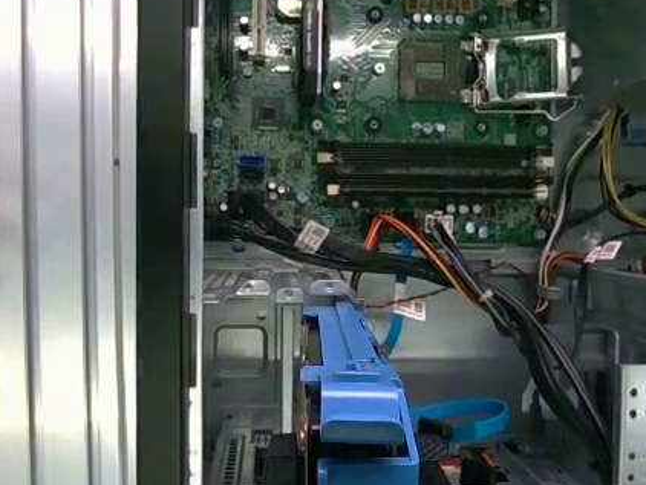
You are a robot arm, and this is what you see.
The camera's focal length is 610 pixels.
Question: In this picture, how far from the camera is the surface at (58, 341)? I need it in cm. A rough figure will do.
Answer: The camera is 42 centimetres from the surface at (58, 341).

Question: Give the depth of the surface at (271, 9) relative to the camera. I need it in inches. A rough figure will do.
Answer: It's about 16 inches away.

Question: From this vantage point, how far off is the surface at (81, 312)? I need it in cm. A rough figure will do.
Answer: About 42 centimetres.

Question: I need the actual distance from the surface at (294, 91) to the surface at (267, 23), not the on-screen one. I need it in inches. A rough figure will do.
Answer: roughly 2 inches

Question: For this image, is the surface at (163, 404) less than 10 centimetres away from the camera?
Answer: No.

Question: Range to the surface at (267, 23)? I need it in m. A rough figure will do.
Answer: Its depth is about 0.39 metres.

